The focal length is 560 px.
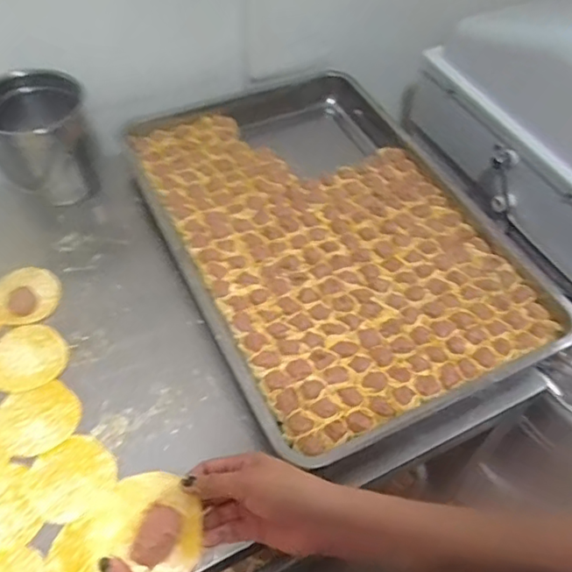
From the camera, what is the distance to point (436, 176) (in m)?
0.791

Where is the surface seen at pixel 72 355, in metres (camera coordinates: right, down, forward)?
(-0.243, 0.079, 0.645)

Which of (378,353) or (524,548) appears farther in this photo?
(378,353)

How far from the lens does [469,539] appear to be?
380 mm

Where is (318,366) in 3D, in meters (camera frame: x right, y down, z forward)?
(0.035, 0.088, 0.607)

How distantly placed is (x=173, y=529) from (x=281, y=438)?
0.162 meters

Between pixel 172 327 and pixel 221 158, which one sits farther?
pixel 221 158

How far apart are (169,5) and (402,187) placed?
0.441 meters

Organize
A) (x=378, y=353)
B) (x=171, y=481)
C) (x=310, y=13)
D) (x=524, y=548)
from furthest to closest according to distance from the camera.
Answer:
1. (x=310, y=13)
2. (x=378, y=353)
3. (x=171, y=481)
4. (x=524, y=548)

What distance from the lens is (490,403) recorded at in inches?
24.04

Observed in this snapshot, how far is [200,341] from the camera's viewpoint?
2.168 feet

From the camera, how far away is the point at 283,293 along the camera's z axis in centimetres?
67.2

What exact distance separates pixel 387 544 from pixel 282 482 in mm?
85

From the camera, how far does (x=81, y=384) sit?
2.044ft

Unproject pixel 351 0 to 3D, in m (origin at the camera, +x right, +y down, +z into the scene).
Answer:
(0.133, -0.573, 1.148)

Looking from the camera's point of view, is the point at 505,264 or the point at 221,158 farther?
the point at 221,158

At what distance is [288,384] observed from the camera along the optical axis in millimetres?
591

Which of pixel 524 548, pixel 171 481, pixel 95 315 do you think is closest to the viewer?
pixel 524 548

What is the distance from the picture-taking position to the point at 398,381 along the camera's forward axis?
0.595m

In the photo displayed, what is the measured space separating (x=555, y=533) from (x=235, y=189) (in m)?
0.576

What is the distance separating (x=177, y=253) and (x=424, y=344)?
1.022ft

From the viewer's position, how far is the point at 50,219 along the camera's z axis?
0.780 meters

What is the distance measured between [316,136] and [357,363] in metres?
0.486
